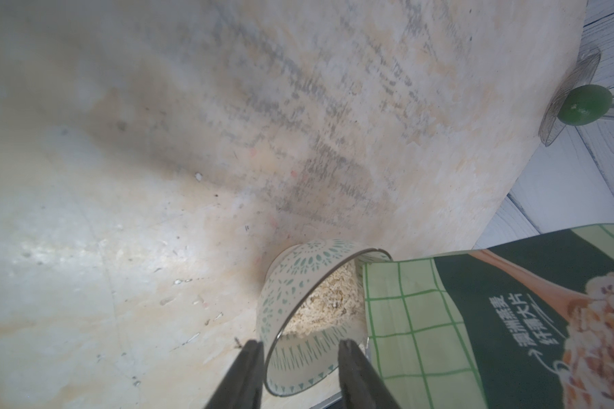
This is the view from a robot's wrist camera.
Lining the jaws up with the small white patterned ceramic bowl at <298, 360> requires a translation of 0 cm to the right and 9 cm down.
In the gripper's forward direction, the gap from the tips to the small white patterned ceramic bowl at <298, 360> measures 5 cm.
